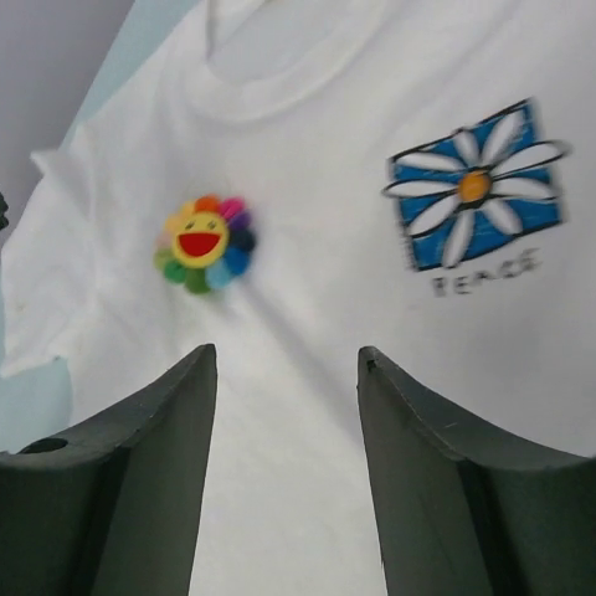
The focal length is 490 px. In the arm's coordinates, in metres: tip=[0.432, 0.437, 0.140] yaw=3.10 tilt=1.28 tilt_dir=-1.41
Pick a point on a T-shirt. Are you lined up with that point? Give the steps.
T-shirt: pixel (453, 176)
Going straight down, the gripper lands at: (412, 397)
Gap right in the picture ≈ 0.035 m
Gap up in the picture ≈ 0.109 m
Picture right, in the arm's axes = (cos(yaw), sin(yaw)) = (cos(3.10), sin(3.10)) = (-0.999, 0.042)
Picture up, in the arm's axes = (-sin(yaw), cos(yaw)) = (-0.042, -0.999)
Move = gap right × picture right + gap up × picture up = 0.035 × (-0.999, 0.042) + 0.109 × (-0.042, -0.999) = (-0.040, -0.107) m
New position = tip + move = (0.432, 0.437) + (-0.040, -0.107) = (0.392, 0.330) m
Length of the move = √((-0.040)² + (-0.107)²) = 0.114 m
Lined up (within 0.02 m)? 0.114 ≥ 0.02, so no
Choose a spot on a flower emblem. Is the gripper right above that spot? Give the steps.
Flower emblem: pixel (476, 189)
Going straight down, the gripper lands at: (412, 397)
Gap right in the picture ≈ 0.044 m
Gap up in the picture ≈ 0.098 m
Picture right, in the arm's axes = (cos(yaw), sin(yaw)) = (cos(3.10), sin(3.10)) = (-0.999, 0.042)
Picture up, in the arm's axes = (-sin(yaw), cos(yaw)) = (-0.042, -0.999)
Move = gap right × picture right + gap up × picture up = 0.044 × (-0.999, 0.042) + 0.098 × (-0.042, -0.999) = (-0.048, -0.096) m
New position = tip + move = (0.432, 0.437) + (-0.048, -0.096) = (0.384, 0.341) m
Length of the move = √((-0.048)² + (-0.096)²) = 0.107 m
Lined up (within 0.02 m)? 0.107 ≥ 0.02, so no
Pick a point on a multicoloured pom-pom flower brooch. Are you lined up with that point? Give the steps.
Multicoloured pom-pom flower brooch: pixel (205, 245)
Going straight down, the gripper lands at: (412, 397)
Gap right in the picture ≈ -0.120 m
Gap up in the picture ≈ 0.104 m
Picture right, in the arm's axes = (cos(yaw), sin(yaw)) = (cos(3.10), sin(3.10)) = (-0.999, 0.042)
Picture up, in the arm's axes = (-sin(yaw), cos(yaw)) = (-0.042, -0.999)
Move = gap right × picture right + gap up × picture up = -0.120 × (-0.999, 0.042) + 0.104 × (-0.042, -0.999) = (0.116, -0.109) m
New position = tip + move = (0.432, 0.437) + (0.116, -0.109) = (0.548, 0.328) m
Length of the move = √(0.116² + (-0.109)²) = 0.159 m
Lined up (within 0.02 m)? 0.159 ≥ 0.02, so no
